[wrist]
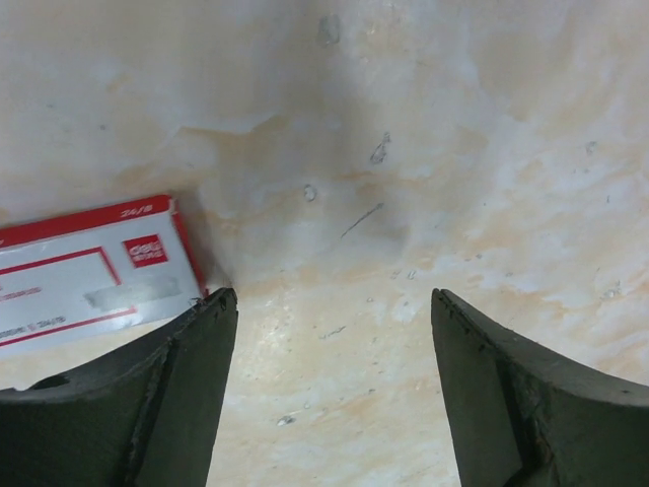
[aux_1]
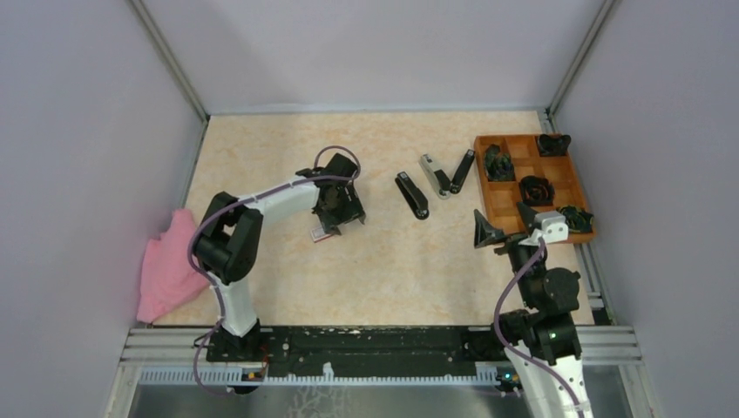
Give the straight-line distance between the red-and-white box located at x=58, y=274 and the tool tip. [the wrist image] 82 millimetres
